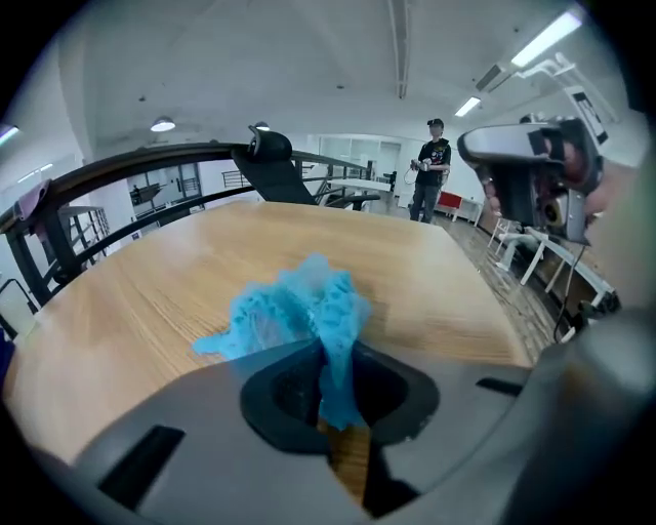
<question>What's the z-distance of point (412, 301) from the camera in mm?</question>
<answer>About 164mm</answer>
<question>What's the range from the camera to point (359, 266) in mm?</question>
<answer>About 222mm</answer>
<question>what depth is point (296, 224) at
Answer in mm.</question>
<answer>About 364mm</answer>
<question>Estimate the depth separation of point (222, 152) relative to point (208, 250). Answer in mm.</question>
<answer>About 289mm</answer>
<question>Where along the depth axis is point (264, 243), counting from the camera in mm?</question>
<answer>About 266mm</answer>
